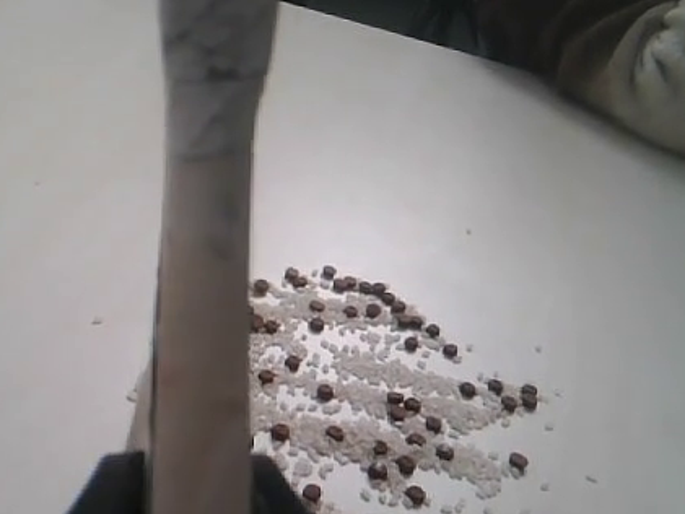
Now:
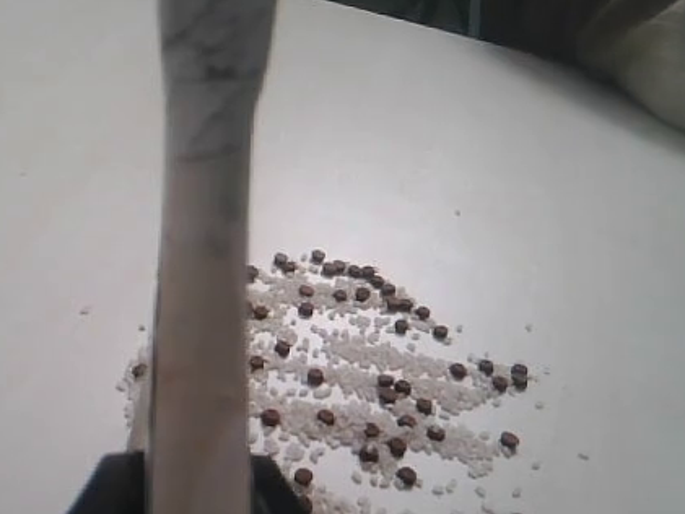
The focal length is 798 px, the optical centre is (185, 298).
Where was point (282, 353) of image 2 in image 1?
[292, 368]
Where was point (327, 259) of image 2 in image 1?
[338, 275]
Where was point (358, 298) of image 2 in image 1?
[369, 314]
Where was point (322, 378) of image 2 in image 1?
[332, 393]
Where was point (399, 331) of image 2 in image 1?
[409, 348]
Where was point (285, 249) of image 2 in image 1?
[296, 264]
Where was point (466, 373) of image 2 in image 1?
[475, 392]
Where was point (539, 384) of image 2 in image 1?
[548, 405]
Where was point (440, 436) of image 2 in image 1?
[449, 456]
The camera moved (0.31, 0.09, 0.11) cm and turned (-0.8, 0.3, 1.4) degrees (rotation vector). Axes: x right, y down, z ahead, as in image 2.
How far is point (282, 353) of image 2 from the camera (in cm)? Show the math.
Match in image 1: (292, 368)
Lens distortion: small
With the camera's turn undone = (292, 368) rotated by (0.8, -0.3, -1.4) degrees = (289, 354)
Disparity in x = 289 - 282 = 7 px, too small to triangulate
Estimated depth ≈ 37.4 cm
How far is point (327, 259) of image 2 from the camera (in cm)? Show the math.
Match in image 1: (338, 275)
Lens distortion: small
With the camera's turn undone = (338, 275) rotated by (0.8, -0.3, -1.4) degrees = (333, 260)
Disparity in x = 333 - 327 = 6 px, too small to triangulate
Estimated depth ≈ 44.8 cm
